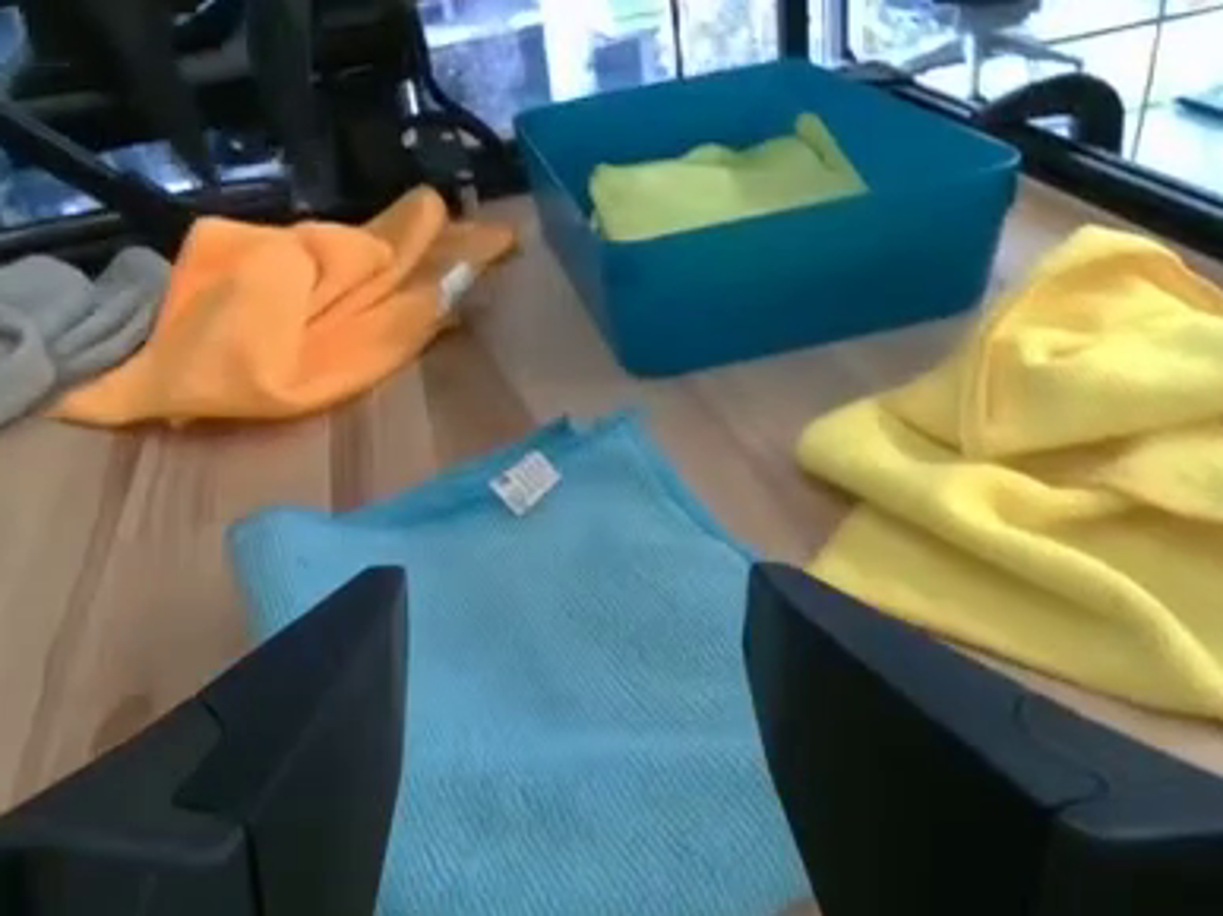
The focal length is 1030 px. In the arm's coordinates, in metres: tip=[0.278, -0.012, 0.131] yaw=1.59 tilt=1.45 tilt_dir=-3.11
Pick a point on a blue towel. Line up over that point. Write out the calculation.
Blue towel: pixel (523, 649)
Going straight down, the gripper lands: below the picture
Gap right in the picture ~ -0.021 m
Gap up in the picture ~ 0.158 m
Picture right, in the arm's axes = (cos(yaw), sin(yaw)) = (cos(1.59), sin(1.59)) = (-0.019, 1.000)
Picture up, in the arm's axes = (-sin(yaw), cos(yaw)) = (-1.000, -0.019)
Move = gap right * picture right + gap up * picture up = -0.021 * (-0.019, 1.000) + 0.158 * (-1.000, -0.019) = (-0.158, -0.024) m
Target = tip + move = (0.278, -0.012) + (-0.158, -0.024) = (0.120, -0.036) m
Length of the move = sqrt((-0.158)**2 + (-0.024)**2) = 0.160 m
Lined up to begin with (within 0.02 m)? 0.160 >= 0.02, so no
